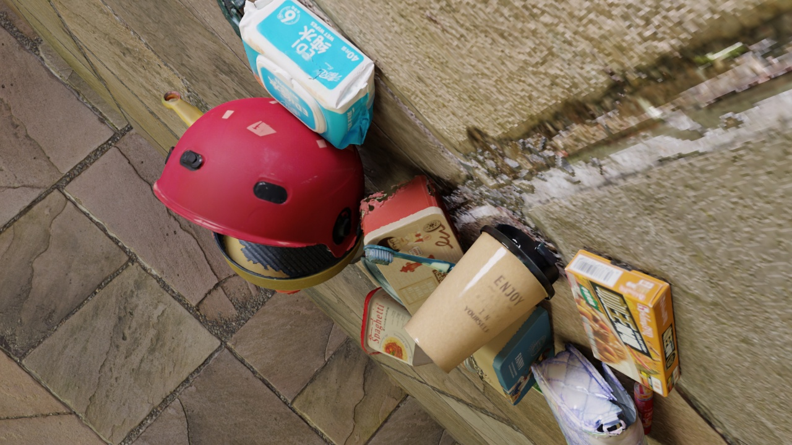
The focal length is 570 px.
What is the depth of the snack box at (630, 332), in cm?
48.3
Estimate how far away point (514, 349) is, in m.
0.63
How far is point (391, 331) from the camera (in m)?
0.86
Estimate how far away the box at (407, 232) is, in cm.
61.8
